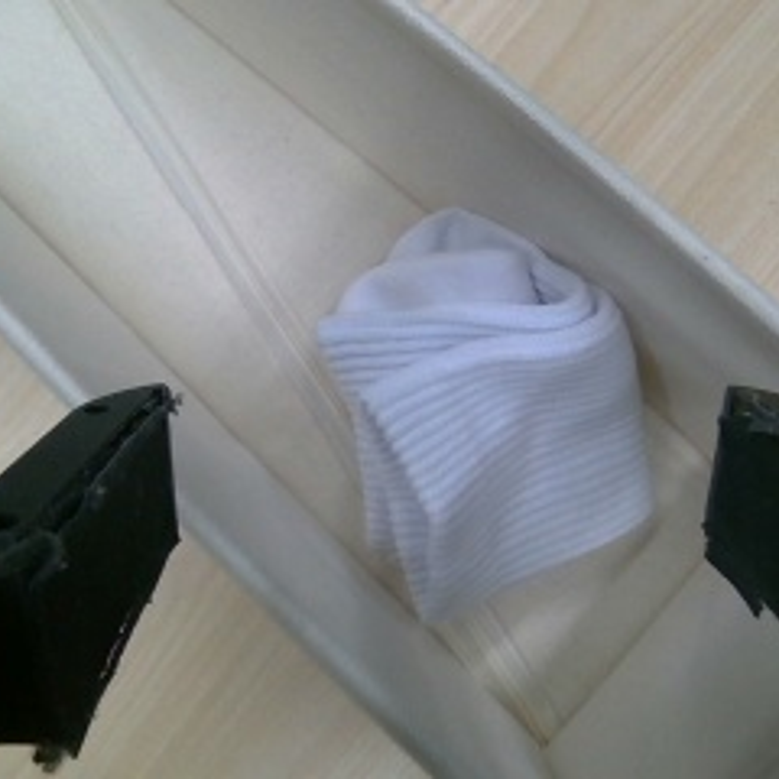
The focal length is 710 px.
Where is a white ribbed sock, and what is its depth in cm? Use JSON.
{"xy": [475, 345], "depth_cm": 16.8}
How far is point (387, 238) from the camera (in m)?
0.24
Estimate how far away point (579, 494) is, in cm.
18.9
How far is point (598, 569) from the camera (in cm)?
21.8
